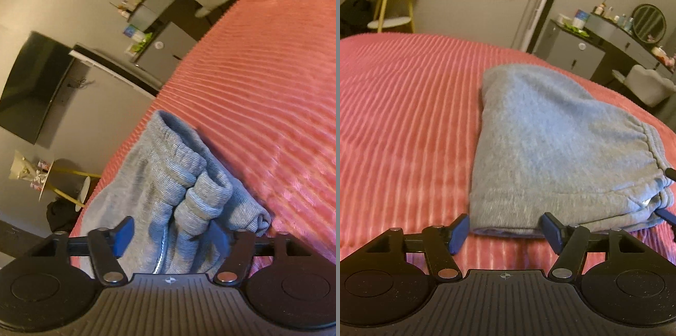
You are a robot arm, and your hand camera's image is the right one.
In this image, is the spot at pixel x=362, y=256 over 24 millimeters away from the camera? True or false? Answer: true
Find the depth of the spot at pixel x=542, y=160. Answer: approximately 189 millimeters
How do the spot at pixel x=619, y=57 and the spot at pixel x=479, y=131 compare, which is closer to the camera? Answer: the spot at pixel x=479, y=131
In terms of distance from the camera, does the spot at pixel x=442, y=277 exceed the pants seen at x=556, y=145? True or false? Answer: false
